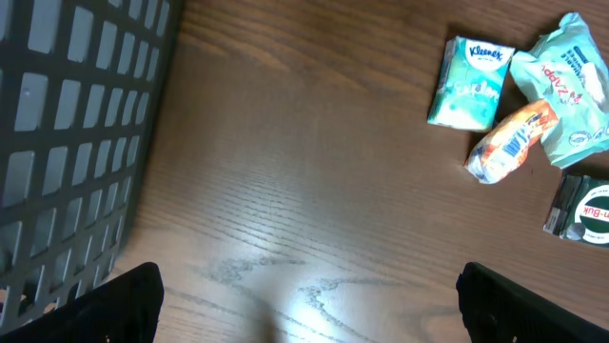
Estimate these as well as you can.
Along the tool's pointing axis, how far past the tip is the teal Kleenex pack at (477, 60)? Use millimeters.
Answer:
201mm
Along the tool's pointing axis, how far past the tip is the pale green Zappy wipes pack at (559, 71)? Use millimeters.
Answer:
194mm
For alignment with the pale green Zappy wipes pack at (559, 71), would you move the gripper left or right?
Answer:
right
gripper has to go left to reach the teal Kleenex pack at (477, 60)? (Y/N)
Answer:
N
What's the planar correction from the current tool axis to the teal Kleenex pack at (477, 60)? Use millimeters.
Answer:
right by 143mm / up by 43mm
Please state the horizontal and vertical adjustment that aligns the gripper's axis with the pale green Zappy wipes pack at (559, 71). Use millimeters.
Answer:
right by 209mm / up by 35mm
